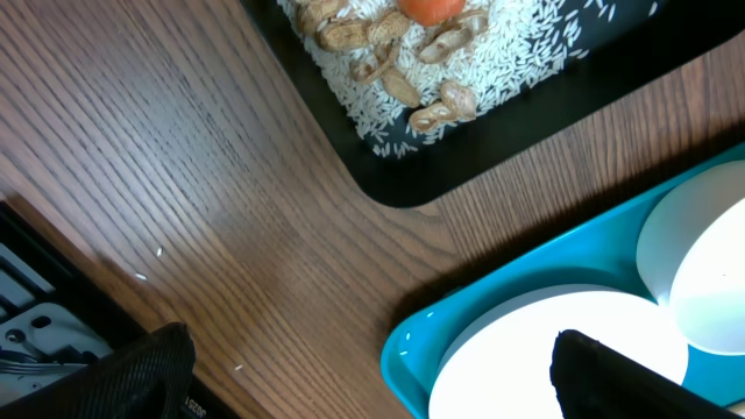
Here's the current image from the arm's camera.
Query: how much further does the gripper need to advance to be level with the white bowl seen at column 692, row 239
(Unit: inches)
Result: 3.8 in
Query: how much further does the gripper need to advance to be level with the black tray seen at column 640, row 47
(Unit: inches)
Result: 4.7 in
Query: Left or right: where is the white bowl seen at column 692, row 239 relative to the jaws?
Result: Right
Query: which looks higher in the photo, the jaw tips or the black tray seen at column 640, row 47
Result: The black tray seen at column 640, row 47
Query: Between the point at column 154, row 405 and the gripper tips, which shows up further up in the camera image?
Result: The gripper tips
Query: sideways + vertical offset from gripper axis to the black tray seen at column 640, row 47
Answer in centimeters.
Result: Right 12.5 cm and up 6.4 cm
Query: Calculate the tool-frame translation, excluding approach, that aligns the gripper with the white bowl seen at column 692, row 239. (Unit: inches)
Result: Right 6.5 in and down 1.0 in
